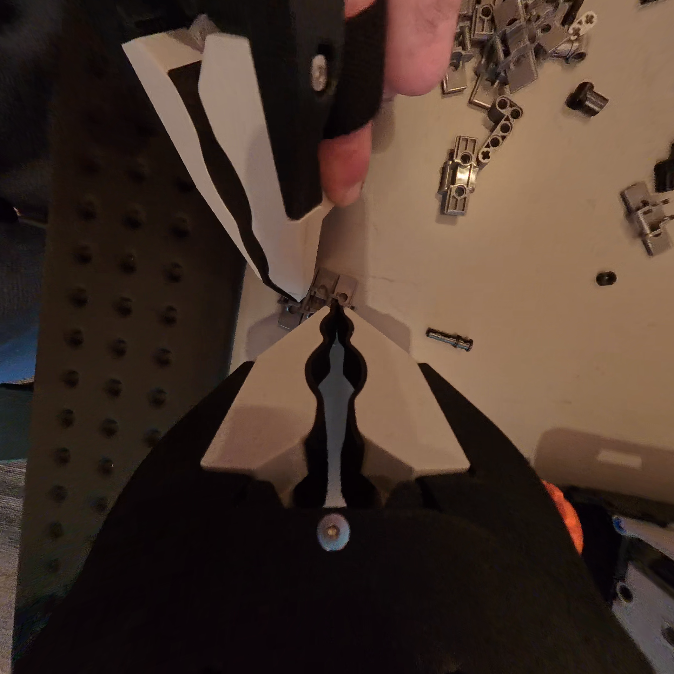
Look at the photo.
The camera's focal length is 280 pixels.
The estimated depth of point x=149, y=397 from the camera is 5.8 inches.
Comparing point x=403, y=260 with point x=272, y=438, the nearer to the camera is point x=272, y=438.
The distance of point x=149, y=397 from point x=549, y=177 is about 9.5 inches.
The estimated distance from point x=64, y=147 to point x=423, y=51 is 6.5 inches.
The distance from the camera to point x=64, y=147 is 5.4 inches.
